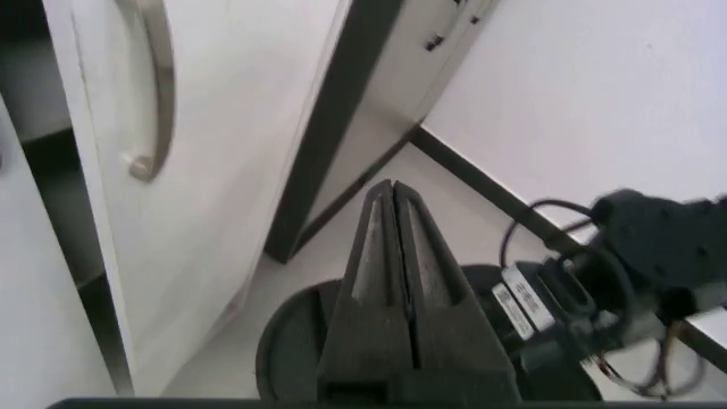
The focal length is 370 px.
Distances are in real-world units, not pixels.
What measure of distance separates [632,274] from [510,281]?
2.61 inches

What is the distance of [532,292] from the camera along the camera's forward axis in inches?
7.56

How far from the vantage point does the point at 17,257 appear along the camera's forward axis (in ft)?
0.785

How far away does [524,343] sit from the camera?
19.8cm

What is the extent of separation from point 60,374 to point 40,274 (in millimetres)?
141

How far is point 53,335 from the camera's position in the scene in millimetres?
305

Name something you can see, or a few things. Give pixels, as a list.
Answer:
- door handle [163,84]

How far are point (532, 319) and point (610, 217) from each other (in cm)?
7.9

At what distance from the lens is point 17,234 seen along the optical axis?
0.231 meters

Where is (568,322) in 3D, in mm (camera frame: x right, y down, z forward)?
(108, 59, 187)

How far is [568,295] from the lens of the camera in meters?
0.195

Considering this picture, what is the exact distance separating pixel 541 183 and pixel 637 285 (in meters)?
1.010

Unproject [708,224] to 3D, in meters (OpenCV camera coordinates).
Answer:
(0.194, 0.009, 0.199)

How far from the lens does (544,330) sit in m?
0.186

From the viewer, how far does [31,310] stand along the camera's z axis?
27.0 cm
